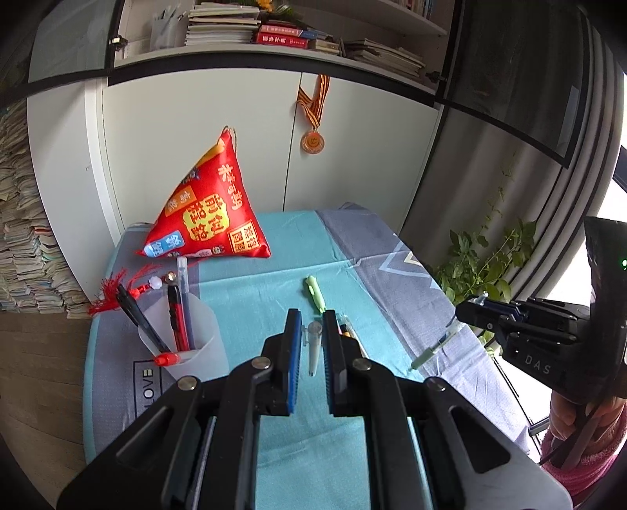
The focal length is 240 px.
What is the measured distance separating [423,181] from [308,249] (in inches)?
29.24

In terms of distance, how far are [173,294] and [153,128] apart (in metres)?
0.507

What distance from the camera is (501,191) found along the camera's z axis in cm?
47.1

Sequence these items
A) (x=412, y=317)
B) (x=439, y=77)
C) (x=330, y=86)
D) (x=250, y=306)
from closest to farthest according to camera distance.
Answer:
1. (x=250, y=306)
2. (x=412, y=317)
3. (x=330, y=86)
4. (x=439, y=77)

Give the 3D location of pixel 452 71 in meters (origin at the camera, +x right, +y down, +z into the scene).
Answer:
(0.492, -0.658, 0.559)

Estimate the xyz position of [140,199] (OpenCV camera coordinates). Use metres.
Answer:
(-0.496, -0.160, 0.537)

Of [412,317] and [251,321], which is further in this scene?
[412,317]

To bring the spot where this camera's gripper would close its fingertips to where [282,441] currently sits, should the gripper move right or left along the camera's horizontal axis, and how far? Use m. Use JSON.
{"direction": "left", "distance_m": 0.033}

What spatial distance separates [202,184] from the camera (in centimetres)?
29.5

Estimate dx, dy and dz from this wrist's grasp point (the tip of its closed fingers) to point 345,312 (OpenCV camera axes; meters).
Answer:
(0.045, 0.047, 0.209)

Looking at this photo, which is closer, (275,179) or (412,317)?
(412,317)

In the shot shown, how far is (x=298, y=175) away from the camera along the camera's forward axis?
68.8cm

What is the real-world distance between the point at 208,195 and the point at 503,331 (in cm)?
35.5

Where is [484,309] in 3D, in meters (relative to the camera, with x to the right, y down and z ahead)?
(0.136, 0.043, 0.154)

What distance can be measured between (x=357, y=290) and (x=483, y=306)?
0.757ft

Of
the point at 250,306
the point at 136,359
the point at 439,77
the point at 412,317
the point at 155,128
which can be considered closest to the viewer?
the point at 136,359

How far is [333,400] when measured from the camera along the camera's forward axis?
6.5 cm

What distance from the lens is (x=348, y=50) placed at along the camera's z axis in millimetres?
612

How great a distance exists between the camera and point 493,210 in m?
0.620

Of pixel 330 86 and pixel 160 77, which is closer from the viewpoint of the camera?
pixel 160 77

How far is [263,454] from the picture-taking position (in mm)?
176

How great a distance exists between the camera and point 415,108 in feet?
2.118

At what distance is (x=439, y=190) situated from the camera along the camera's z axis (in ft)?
2.770

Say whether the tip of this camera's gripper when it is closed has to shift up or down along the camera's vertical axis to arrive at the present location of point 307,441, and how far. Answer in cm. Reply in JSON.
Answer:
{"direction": "down", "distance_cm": 15.8}

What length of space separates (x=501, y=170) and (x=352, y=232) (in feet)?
1.910

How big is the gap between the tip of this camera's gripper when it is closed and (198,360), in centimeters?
11.4

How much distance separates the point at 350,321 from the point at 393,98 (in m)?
0.672
